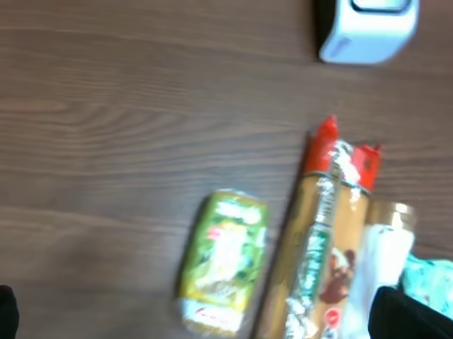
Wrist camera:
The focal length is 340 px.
To bring the tool in line with the green printed package at (x=225, y=249), nudge it right.
The lateral offset of the packet at (x=295, y=337) from the gripper fingertips is 100 millimeters right.
For the fingertips to be even with the packet at (x=295, y=337), the arm must advance 145 millimeters.
Relative to where the jaws point in the wrist view, the packet at (x=295, y=337) is 188 millimeters down.
The camera is separated from the green printed package at (x=225, y=249) by 327 millimeters.
